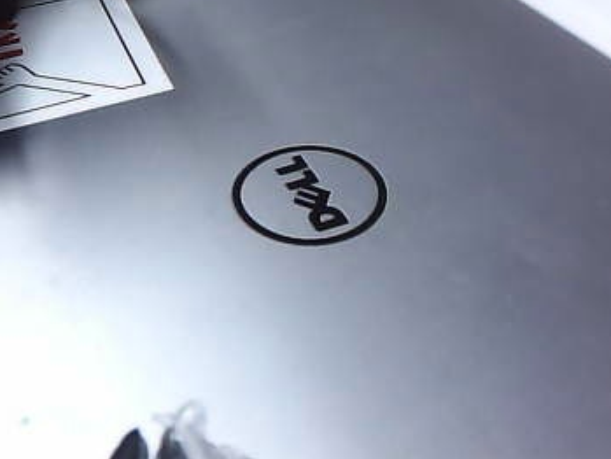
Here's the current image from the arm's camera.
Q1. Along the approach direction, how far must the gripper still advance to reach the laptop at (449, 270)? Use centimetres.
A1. 9.4 cm

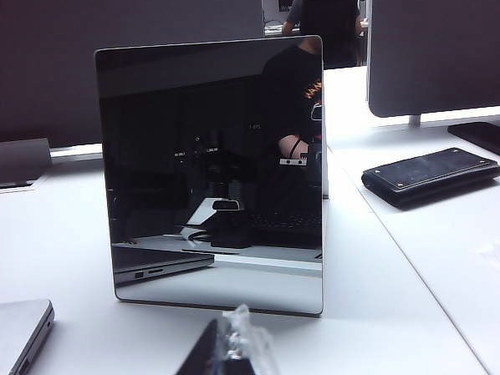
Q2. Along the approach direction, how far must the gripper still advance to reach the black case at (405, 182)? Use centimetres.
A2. 35.0 cm

